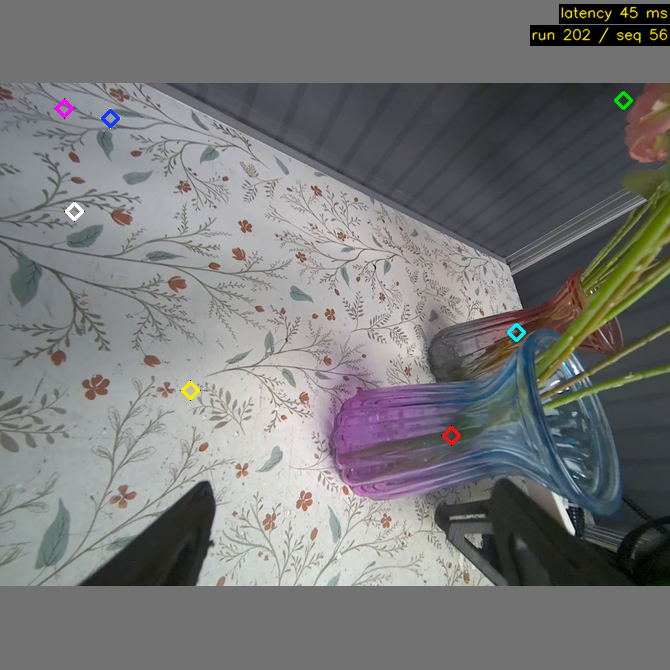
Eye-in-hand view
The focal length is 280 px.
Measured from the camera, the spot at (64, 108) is 286 mm away.
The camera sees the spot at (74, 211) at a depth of 261 mm.
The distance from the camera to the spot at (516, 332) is 346 mm.
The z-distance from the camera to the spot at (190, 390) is 260 mm.
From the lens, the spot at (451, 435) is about 200 mm away.
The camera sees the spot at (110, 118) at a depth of 305 mm.
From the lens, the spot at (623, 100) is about 424 mm away.
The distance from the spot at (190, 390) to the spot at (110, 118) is 278 mm.
